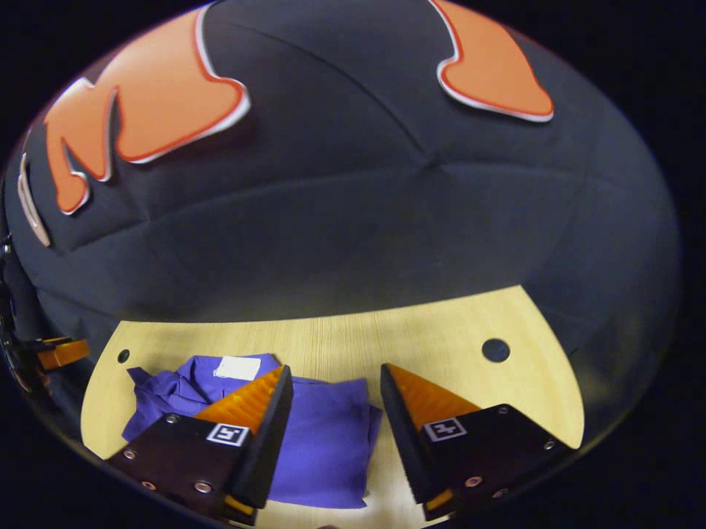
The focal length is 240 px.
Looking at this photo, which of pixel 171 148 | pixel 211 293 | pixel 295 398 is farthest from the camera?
pixel 211 293

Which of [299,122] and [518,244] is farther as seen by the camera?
[518,244]

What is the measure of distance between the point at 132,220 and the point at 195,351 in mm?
333

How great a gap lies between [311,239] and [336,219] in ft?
0.140

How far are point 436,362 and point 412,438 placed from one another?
1.019 feet

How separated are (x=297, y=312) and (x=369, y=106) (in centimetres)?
37.7

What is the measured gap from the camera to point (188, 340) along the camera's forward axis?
40.2cm

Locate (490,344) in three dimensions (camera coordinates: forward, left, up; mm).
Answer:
(343, -245, -155)

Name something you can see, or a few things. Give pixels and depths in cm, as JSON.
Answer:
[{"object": "pale wooden table", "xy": [356, 337], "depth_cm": 39.8}]

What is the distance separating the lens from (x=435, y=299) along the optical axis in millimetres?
423

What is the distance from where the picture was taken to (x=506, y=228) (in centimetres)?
27.4

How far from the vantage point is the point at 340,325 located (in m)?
0.425

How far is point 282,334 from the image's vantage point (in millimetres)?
417

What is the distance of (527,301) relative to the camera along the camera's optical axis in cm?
40.4

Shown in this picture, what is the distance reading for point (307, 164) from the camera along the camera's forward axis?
188 millimetres

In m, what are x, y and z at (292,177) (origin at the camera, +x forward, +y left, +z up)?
(0.197, 0.053, 0.091)

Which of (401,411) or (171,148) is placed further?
(171,148)

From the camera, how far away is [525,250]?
0.316 m
